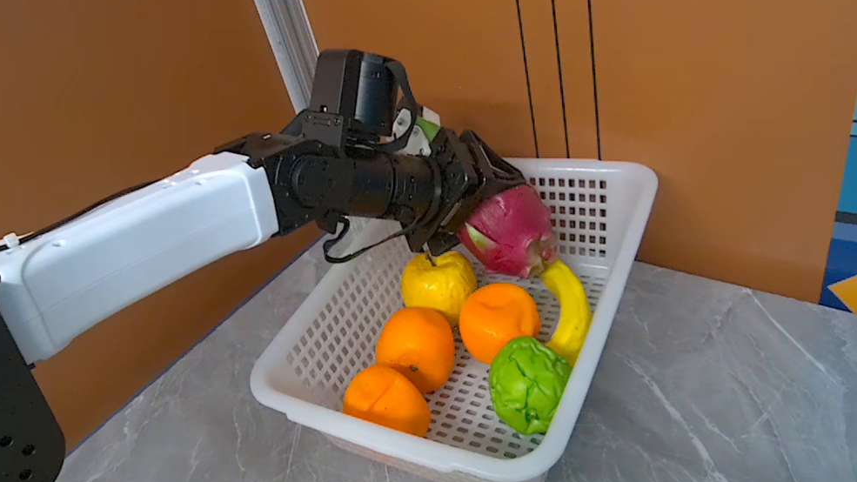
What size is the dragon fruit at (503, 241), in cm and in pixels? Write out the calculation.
Real size ≈ 8.3 cm
Edges: (477, 259), (548, 213)
Apparent size = √((548 - 477)² + (259 - 213)²) = 85 px
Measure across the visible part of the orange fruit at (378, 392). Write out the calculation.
Real size ≈ 6.8 cm
Edges: (350, 384), (428, 408)
Apparent size = √((428 - 350)² + (408 - 384)²) = 82 px
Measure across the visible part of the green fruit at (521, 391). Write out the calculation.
Real size ≈ 6.5 cm
Edges: (508, 423), (542, 344)
Apparent size = √((542 - 508)² + (423 - 344)²) = 86 px
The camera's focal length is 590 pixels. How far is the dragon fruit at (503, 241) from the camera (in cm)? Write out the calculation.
Distance from the camera = focal length · real size / apparent size = 590 · 8.3 / 85 = 57.6 cm
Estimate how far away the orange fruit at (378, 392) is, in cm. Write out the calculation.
Distance from the camera = focal length · real size / apparent size = 590 · 6.8 / 82 = 48.9 cm
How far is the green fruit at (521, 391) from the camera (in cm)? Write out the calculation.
Distance from the camera = focal length · real size / apparent size = 590 · 6.5 / 86 = 44.6 cm
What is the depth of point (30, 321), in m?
0.314
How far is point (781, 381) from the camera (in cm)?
47.4
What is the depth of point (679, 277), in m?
0.592
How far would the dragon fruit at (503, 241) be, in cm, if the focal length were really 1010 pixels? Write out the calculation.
Distance from the camera = focal length · real size / apparent size = 1010 · 8.3 / 85 = 98.6 cm
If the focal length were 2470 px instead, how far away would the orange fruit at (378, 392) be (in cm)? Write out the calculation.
Distance from the camera = focal length · real size / apparent size = 2470 · 6.8 / 82 = 204.8 cm
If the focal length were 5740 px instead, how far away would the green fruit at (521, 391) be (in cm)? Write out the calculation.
Distance from the camera = focal length · real size / apparent size = 5740 · 6.5 / 86 = 433.8 cm
